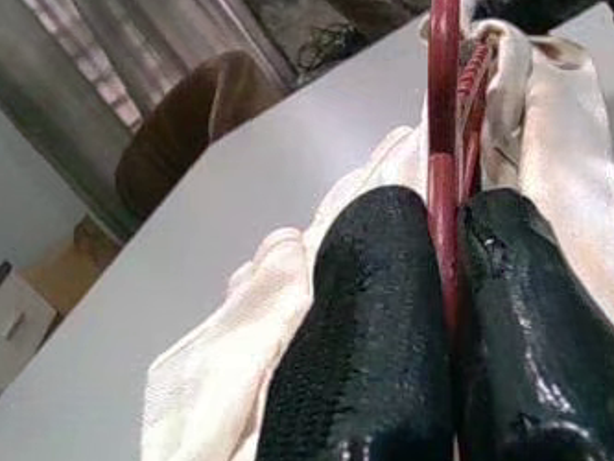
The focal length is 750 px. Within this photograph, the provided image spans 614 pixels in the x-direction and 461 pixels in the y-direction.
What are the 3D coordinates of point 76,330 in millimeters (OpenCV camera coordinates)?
(-228, 98, 778)

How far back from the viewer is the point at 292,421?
2.56 inches

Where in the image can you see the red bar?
[445,13]

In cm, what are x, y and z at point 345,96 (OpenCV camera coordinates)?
(4.1, -14.1, 77.0)

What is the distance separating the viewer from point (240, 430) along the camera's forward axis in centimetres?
33.5

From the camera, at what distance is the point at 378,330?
0.07m

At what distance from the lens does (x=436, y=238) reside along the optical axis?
0.270 ft

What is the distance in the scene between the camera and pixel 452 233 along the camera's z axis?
83 mm

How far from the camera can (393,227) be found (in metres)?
0.08

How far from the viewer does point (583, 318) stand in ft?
0.21

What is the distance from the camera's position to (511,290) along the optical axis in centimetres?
6.9
